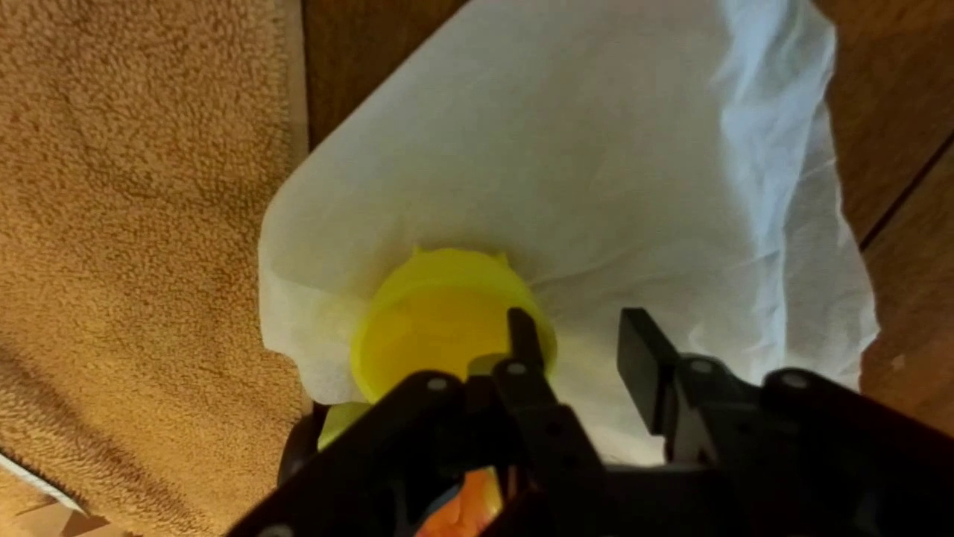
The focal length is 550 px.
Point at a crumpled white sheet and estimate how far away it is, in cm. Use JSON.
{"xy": [581, 164], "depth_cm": 15.8}
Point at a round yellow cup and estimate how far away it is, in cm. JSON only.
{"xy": [428, 329], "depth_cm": 16.8}
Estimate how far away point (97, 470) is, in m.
0.230
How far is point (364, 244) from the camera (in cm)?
17.5
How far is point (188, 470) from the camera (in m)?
0.249
